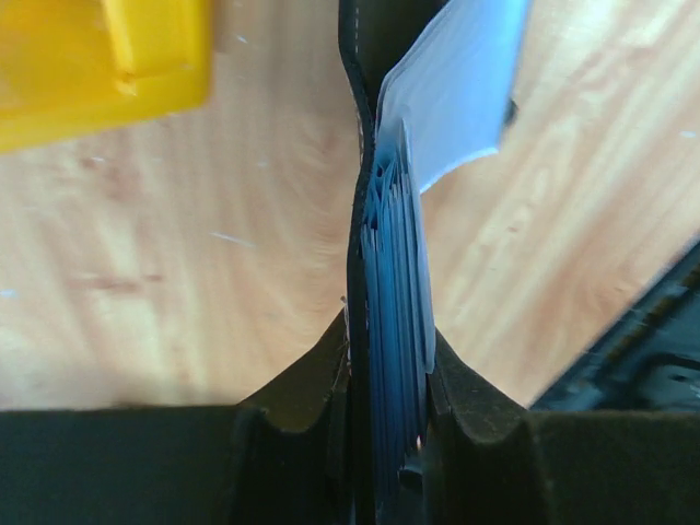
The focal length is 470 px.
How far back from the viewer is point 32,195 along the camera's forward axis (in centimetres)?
25.2

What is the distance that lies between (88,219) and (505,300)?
0.737 feet

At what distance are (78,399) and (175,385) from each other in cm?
11.1

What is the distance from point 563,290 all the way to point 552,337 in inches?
1.68

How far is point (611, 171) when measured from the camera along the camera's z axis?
0.605 ft

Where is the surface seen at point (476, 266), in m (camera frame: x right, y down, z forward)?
(0.065, 0.002, 0.237)

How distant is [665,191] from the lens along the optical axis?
187 mm

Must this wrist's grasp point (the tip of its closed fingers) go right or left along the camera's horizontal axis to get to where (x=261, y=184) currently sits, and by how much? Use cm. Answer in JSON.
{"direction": "left", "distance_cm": 5.4}

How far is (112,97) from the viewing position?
0.141m

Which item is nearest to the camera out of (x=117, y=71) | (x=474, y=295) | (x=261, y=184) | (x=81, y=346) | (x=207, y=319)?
(x=117, y=71)

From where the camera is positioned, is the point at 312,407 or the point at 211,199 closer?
the point at 312,407

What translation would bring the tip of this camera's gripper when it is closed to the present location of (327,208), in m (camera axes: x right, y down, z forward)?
(-0.025, -0.045, 0.077)

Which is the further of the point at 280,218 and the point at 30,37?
the point at 280,218

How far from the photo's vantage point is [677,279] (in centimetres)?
22.0

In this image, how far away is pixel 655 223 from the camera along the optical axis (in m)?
0.199

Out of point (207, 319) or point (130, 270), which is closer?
point (130, 270)

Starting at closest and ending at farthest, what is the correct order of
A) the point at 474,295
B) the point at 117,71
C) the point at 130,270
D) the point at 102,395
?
the point at 117,71, the point at 474,295, the point at 130,270, the point at 102,395

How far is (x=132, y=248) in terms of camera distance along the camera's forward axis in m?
0.270

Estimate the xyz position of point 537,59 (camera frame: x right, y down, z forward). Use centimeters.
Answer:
(6.6, -7.1, 15.9)

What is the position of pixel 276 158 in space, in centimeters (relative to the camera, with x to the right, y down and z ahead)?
(-3.1, -4.5, 20.9)

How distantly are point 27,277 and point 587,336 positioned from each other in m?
0.337

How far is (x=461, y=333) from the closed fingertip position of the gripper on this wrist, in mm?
142

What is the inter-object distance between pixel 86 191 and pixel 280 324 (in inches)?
4.95

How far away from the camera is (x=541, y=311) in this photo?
253 millimetres

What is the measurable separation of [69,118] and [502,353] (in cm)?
24.8

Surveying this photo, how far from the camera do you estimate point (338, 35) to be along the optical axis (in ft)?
0.526

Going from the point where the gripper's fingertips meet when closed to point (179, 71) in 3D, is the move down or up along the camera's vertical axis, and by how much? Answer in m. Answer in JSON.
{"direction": "up", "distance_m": 0.077}
